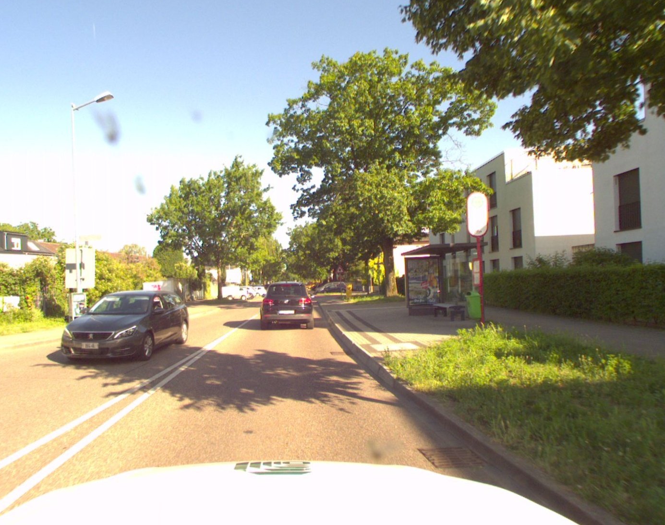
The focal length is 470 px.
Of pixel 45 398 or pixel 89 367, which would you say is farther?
pixel 89 367

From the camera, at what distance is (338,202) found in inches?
1207

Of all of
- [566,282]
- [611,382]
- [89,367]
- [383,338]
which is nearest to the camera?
[611,382]

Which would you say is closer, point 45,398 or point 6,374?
point 45,398

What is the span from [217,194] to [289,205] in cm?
919

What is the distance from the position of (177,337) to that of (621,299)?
11.2m

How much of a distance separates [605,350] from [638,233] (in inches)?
556

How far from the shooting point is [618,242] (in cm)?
2134

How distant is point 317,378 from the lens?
769 centimetres

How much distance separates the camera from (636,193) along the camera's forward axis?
20760mm

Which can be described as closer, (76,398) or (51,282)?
(76,398)

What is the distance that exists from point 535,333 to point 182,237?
33845 millimetres

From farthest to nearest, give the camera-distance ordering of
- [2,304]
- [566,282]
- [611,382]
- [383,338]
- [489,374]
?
[2,304]
[566,282]
[383,338]
[489,374]
[611,382]

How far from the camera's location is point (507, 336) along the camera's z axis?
33.6 feet

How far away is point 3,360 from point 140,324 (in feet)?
10.1

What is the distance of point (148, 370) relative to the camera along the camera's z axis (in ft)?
26.7

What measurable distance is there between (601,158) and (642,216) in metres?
17.6

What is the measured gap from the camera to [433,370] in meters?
7.39

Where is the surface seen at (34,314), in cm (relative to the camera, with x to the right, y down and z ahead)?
(-1253, 212, 1785)

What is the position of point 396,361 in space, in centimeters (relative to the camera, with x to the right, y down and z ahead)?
(97, 158, 763)

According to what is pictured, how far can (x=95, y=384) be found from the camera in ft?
22.5

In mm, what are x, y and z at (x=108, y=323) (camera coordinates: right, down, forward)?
(-4672, 1251, 9046)

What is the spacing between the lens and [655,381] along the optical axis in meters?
6.25
